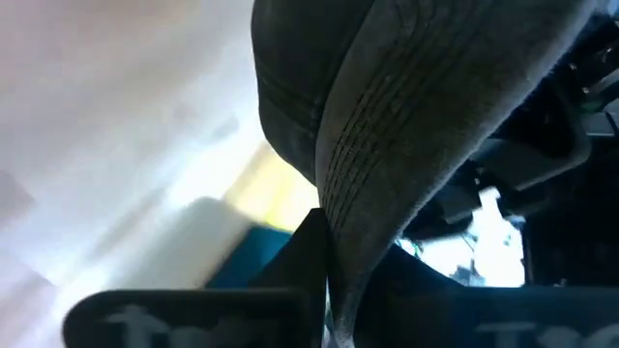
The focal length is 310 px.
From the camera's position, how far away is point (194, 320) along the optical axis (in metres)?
0.035

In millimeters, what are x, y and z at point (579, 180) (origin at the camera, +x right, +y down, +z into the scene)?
(116, 2, 132)

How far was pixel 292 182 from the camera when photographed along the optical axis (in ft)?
1.407

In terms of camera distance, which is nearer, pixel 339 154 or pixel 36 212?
pixel 339 154

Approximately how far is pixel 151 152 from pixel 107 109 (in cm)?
3.9

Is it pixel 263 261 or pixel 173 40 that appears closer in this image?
pixel 173 40

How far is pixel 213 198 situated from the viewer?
268 mm

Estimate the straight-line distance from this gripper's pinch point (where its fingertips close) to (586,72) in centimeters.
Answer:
11.8

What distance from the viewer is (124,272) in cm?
20.1

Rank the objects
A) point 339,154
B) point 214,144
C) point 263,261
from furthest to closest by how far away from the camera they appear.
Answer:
point 263,261 > point 214,144 > point 339,154

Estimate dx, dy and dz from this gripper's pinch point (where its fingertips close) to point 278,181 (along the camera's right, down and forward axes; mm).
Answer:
(-47, -10, 274)

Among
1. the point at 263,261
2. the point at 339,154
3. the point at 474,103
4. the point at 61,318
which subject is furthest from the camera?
the point at 263,261

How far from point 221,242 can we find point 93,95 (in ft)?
0.608

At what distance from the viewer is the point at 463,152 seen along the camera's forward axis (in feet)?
0.205

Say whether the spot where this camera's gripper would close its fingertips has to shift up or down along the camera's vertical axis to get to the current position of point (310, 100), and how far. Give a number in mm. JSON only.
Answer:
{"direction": "up", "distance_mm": 42}

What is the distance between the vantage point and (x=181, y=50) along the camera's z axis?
190 mm

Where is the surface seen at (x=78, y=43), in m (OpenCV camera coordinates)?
(-0.101, -0.057, 0.137)

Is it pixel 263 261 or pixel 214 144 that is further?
pixel 263 261

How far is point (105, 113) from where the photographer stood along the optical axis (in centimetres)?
15.8

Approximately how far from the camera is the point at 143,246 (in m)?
0.210

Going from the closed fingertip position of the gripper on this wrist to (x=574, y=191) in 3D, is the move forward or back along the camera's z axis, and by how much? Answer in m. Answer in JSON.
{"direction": "forward", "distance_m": 0.021}

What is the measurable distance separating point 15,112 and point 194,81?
100 mm

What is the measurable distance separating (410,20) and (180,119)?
0.174m

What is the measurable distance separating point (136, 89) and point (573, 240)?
8.46 inches

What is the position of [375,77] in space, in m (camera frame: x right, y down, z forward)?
(0.016, -0.023, 0.076)

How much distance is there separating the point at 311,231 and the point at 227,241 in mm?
247

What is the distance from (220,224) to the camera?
0.291m
